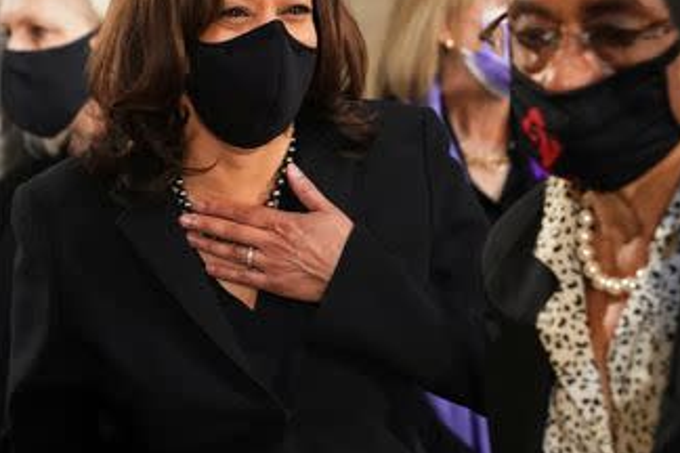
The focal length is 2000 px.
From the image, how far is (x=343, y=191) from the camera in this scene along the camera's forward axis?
2.74 metres

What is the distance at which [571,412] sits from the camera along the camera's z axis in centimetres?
210

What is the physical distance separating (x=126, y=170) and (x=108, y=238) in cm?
10

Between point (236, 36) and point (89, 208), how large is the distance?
1.00 feet

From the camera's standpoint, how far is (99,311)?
8.59 feet

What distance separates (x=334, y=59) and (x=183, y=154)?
0.25m

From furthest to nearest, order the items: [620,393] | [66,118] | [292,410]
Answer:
[66,118] → [292,410] → [620,393]

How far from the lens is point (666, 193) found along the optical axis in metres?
2.13

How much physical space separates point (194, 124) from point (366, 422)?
1.53 feet

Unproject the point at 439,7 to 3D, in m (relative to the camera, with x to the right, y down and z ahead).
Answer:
(0.19, -0.43, 3.91)

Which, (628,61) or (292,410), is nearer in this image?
(628,61)

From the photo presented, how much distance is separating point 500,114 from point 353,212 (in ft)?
3.81

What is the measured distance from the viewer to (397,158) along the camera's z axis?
2.79 metres

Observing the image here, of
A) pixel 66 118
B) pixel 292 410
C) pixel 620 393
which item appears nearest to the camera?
pixel 620 393

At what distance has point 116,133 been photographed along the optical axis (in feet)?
8.89

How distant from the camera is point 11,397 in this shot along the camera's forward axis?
268 cm

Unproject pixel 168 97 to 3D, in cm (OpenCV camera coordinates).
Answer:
(-23, -17, 266)

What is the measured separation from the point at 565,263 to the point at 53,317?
0.78 meters

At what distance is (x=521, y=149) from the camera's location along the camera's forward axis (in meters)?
3.72

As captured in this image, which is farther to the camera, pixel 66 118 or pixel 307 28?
pixel 66 118

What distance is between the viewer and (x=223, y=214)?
2.63m

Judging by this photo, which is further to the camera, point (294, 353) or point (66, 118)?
point (66, 118)

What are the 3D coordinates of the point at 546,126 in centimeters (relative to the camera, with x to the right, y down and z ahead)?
(21, -10, 208)
